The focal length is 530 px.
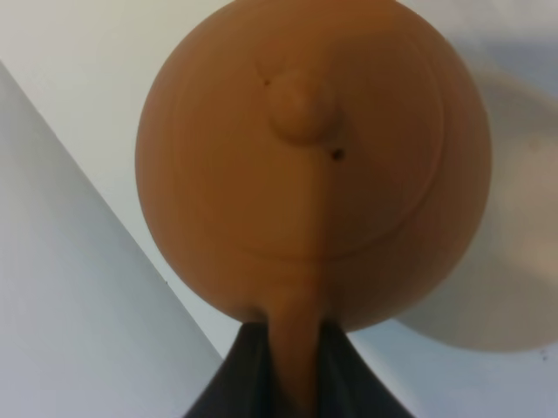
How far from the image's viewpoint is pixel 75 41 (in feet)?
0.91

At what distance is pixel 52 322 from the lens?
13.22 inches

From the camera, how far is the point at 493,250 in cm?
18.5

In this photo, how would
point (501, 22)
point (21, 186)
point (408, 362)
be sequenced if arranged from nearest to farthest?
point (501, 22)
point (408, 362)
point (21, 186)

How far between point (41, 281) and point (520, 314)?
27.4 cm

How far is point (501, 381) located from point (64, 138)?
27.2 centimetres

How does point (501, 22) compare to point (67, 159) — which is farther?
point (67, 159)

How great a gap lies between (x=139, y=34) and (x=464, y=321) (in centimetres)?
18.7

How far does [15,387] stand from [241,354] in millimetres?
290

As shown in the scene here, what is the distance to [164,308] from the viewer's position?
341mm

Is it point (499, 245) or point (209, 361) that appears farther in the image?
point (209, 361)

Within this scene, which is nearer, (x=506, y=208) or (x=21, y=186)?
(x=506, y=208)

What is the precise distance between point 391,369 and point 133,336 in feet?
0.59

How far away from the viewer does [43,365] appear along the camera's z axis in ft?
1.08

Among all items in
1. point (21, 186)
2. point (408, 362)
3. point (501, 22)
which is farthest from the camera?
point (21, 186)

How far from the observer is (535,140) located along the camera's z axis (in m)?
0.16

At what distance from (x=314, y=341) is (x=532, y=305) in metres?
0.12

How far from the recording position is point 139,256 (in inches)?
13.21

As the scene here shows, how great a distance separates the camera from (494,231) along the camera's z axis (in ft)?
0.60

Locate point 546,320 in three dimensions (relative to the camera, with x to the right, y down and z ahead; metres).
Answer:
(0.093, 0.040, 0.185)

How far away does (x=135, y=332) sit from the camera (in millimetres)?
351

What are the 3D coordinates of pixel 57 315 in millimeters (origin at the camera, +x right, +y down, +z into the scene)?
(-139, 70, 338)

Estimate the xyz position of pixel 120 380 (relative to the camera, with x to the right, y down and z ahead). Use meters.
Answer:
(-0.104, 0.117, 0.354)
